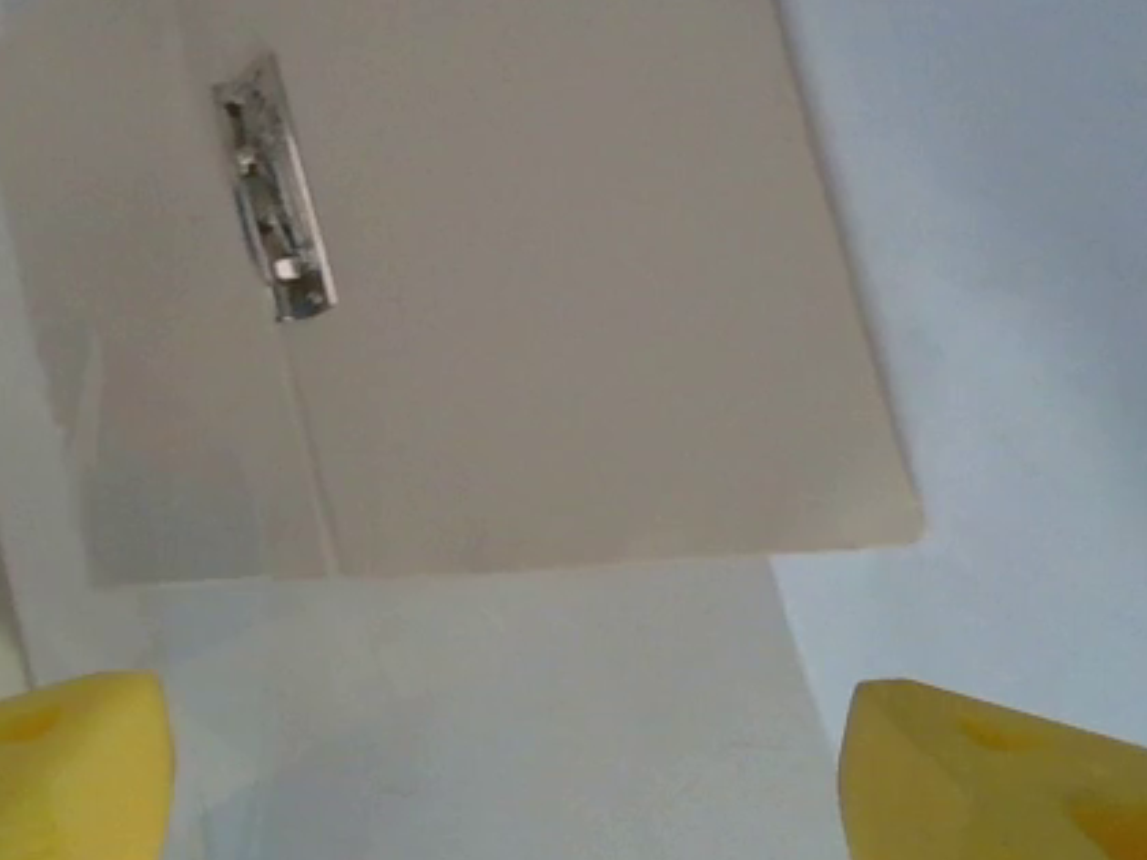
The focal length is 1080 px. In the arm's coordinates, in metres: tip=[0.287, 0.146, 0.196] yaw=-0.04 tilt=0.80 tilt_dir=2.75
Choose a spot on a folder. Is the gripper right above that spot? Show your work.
Folder: pixel (525, 96)
Going straight down, the gripper lands at: (1115, 373)
Gap right in the image ~ -0.166 m
Gap up in the image ~ 0.055 m
Image right, in the arm's axes = (cos(yaw), sin(yaw)) = (cos(-0.04), sin(-0.04)) = (0.999, -0.040)
Image up, in the arm's axes = (-sin(yaw), cos(yaw)) = (0.040, 0.999)
Move = gap right * image right + gap up * image up = -0.166 * (0.999, -0.040) + 0.055 * (0.040, 0.999) = (-0.164, 0.062) m
Goal = tip + move = (0.287, 0.146) + (-0.164, 0.062) = (0.123, 0.208) m
Distance to move = sqrt((-0.164)**2 + 0.062**2) = 0.175 m
Lined up (within 0.02 m)? 0.175 >= 0.02, so no
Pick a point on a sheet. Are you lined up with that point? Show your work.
Sheet: pixel (1112, 96)
Going straight down, the gripper lands at: (1115, 373)
Gap right in the image ~ -0.006 m
Gap up in the image ~ 0.056 m
Image right, in the arm's axes = (cos(yaw), sin(yaw)) = (cos(-0.04), sin(-0.04)) = (0.999, -0.040)
Image up, in the arm's axes = (-sin(yaw), cos(yaw)) = (0.040, 0.999)
Move = gap right * image right + gap up * image up = -0.006 * (0.999, -0.040) + 0.056 * (0.040, 0.999) = (-0.004, 0.056) m
Goal = tip + move = (0.287, 0.146) + (-0.004, 0.056) = (0.283, 0.202) m
Distance to move = sqrt((-0.004)**2 + 0.056**2) = 0.056 m
Lined up (within 0.02 m)? 0.056 >= 0.02, so no
